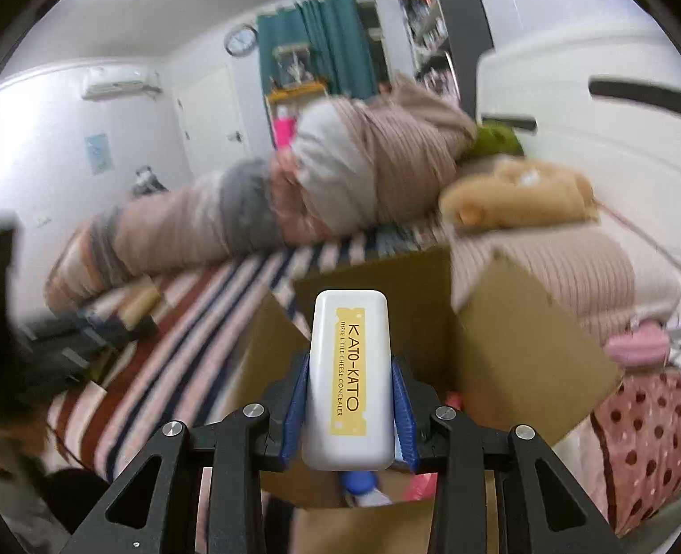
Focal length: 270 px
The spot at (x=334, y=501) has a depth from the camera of 16.5 cm.
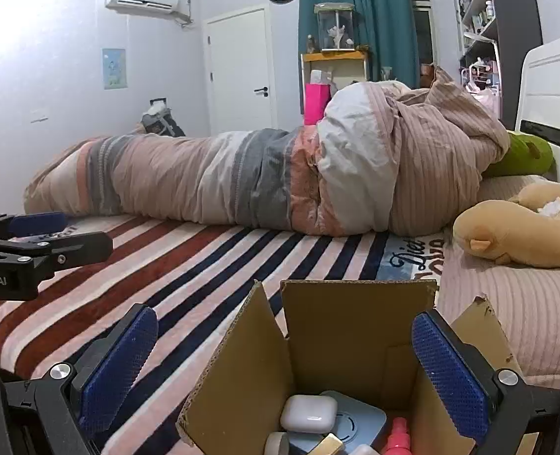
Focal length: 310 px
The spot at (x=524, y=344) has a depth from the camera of 23.8 cm.
